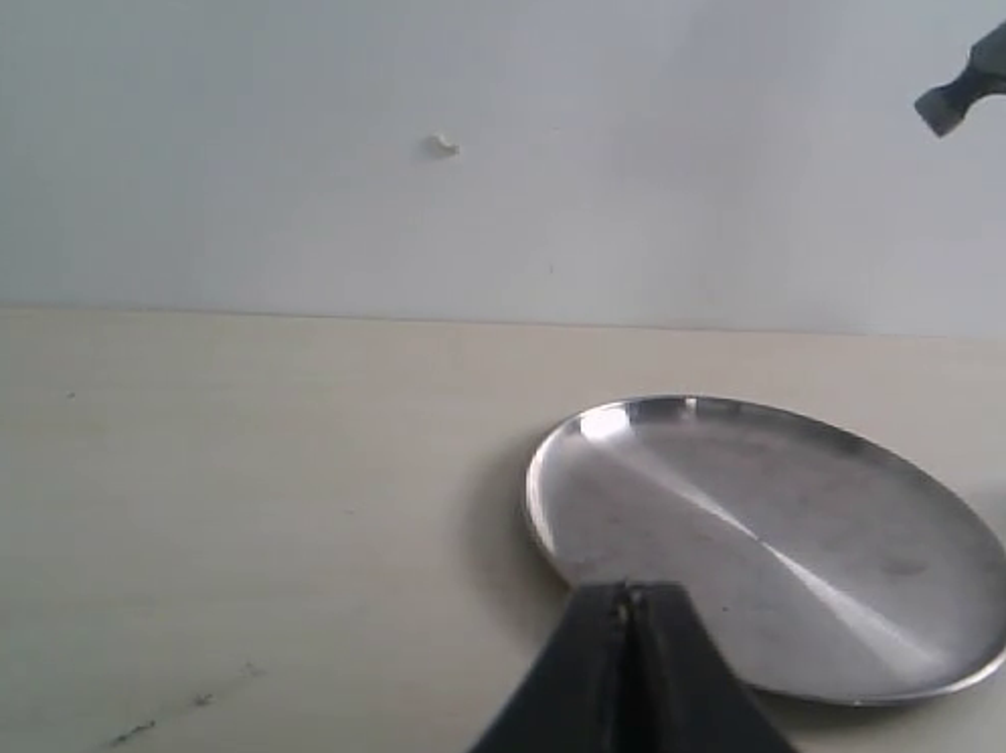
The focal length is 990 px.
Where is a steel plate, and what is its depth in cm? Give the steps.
Pixel: (843, 577)
Endpoints: (558, 427), (999, 664)
Apparent size = sqrt((999 - 558)^2 + (664 - 427)^2) = 501 px
Real size ≈ 26.1 cm
Depth = focal length * real size / apparent size = 990 * 26.1 / 501 = 51.6 cm
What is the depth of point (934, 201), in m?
0.79
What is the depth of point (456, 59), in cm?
61.8
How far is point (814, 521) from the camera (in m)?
0.55
